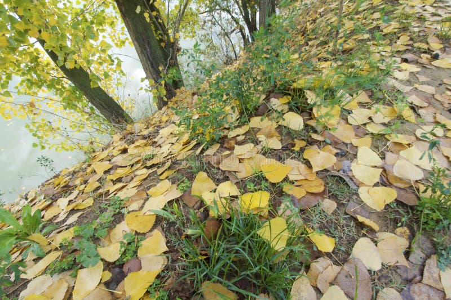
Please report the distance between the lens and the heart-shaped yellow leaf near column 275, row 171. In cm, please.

58.8cm or so.

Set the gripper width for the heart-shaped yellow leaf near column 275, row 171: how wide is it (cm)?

Probably around 7.0cm.

